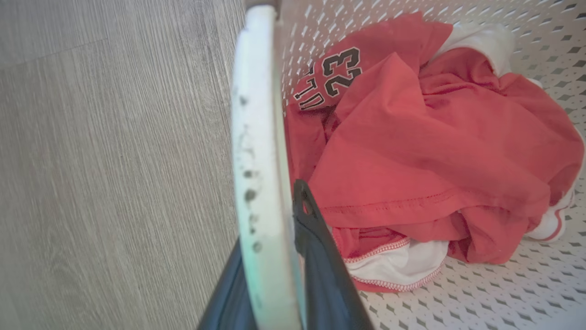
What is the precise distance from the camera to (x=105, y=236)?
23.2 centimetres

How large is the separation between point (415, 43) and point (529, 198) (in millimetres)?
134

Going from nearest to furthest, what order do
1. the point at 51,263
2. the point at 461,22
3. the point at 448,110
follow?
the point at 448,110
the point at 461,22
the point at 51,263

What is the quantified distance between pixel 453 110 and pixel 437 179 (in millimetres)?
52

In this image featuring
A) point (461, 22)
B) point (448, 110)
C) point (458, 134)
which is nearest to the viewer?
point (458, 134)

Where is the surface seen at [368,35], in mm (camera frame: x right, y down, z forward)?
(55, -86, 157)

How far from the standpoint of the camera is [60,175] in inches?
9.05

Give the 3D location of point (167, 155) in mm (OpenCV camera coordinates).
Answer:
(-135, -1, 241)

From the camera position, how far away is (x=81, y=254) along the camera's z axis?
0.757 feet

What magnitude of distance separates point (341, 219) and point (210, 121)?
180 millimetres

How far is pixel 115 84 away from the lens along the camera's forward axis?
240 mm

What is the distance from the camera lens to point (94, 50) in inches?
9.49

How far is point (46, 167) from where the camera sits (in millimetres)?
229

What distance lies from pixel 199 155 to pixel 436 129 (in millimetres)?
220

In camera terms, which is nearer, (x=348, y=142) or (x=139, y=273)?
(x=348, y=142)

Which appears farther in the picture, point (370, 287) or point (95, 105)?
point (95, 105)

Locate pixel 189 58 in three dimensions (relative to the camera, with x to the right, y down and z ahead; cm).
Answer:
(-11.7, -11.2, 25.3)

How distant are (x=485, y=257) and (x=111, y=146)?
0.364 meters

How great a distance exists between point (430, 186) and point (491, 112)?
0.079m

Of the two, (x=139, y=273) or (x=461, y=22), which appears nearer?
(x=461, y=22)

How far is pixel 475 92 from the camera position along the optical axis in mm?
167

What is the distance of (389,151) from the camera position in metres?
0.140

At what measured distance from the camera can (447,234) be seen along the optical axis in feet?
0.537
